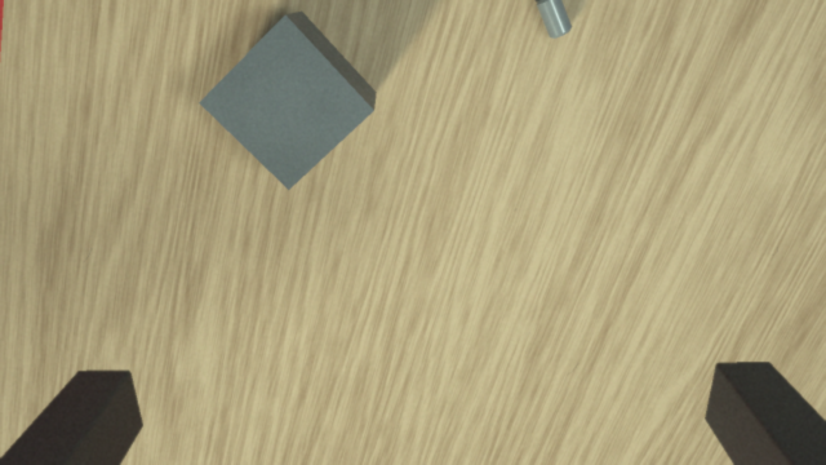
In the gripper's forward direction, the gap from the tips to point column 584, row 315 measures 6.2 in.
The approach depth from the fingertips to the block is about 4.7 in.
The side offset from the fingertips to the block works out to 1.6 in to the left.
